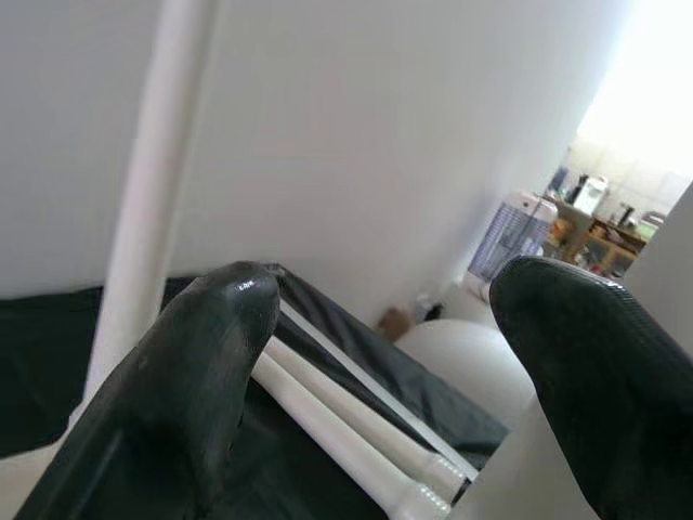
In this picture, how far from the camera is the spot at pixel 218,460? around 6.9 centimeters
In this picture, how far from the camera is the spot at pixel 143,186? around 23.9 centimeters
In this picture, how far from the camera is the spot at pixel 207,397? around 6.3 centimeters
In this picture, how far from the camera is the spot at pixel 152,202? around 24.4 centimeters
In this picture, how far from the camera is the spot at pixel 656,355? around 6.1 centimeters
